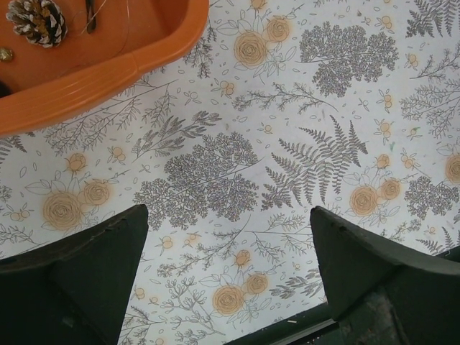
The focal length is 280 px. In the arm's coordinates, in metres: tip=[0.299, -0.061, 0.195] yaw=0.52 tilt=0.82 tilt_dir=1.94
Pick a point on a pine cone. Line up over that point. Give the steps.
Pine cone: at (36, 20)
Going straight down, the gripper lands at: (204, 182)
Gap right in the image ≈ -0.153 m
Gap up in the image ≈ 0.150 m
Image right, in the arm's axes = (cos(yaw), sin(yaw)) = (cos(0.52), sin(0.52)) = (0.868, 0.497)
Image up, in the arm's axes = (-sin(yaw), cos(yaw)) = (-0.497, 0.868)
Move = gap right × image right + gap up × image up = -0.153 × (0.868, 0.497) + 0.150 × (-0.497, 0.868) = (-0.207, 0.054) m
New position = tip + move = (0.299, -0.061) + (-0.207, 0.054) = (0.092, -0.007) m
Length of the move = √((-0.207)² + 0.054²) = 0.214 m
Lined up before the move (within 0.02 m)? 0.214 ≥ 0.02, so no
